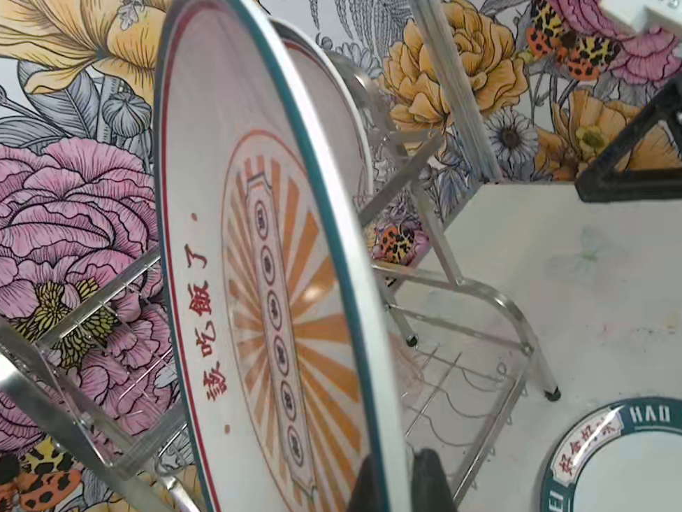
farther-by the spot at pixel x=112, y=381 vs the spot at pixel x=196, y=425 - 15.2 inches
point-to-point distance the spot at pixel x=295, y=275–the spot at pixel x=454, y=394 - 20.2 inches
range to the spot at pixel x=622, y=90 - 27.2 inches
